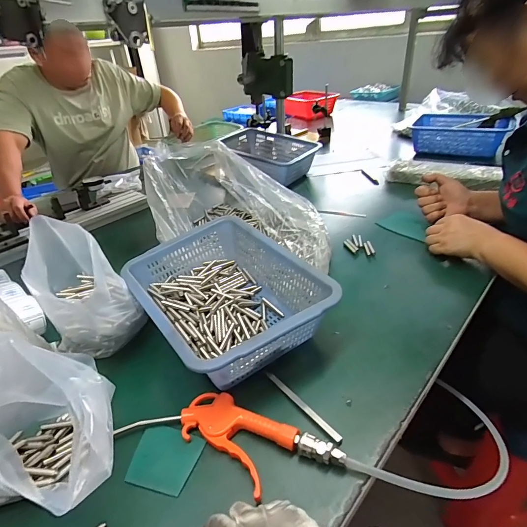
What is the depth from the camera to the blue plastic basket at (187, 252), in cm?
53.0
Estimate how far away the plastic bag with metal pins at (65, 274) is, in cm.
47.5
